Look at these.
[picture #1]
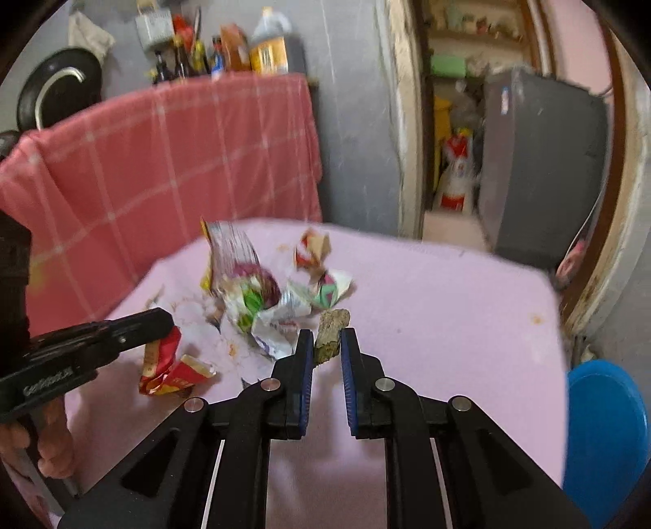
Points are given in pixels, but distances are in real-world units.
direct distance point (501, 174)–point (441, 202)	58.3 cm
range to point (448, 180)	128.3 cm
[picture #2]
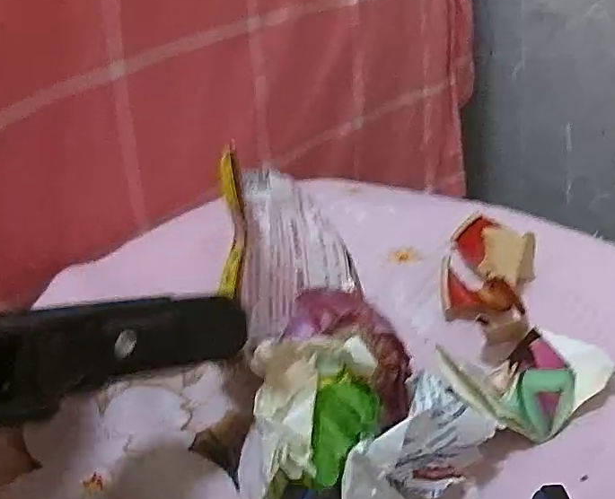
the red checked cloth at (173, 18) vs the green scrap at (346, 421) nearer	The green scrap
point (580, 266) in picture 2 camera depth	21.3 cm
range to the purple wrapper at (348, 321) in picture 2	14.7 cm
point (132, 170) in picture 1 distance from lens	22.4 cm
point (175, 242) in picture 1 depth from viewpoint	32.5 cm
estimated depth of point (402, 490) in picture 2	12.2 cm
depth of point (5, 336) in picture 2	9.1 cm
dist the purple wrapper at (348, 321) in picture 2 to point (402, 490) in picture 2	4.7 cm
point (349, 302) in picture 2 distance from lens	15.5 cm
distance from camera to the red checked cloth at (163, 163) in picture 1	26.1 cm
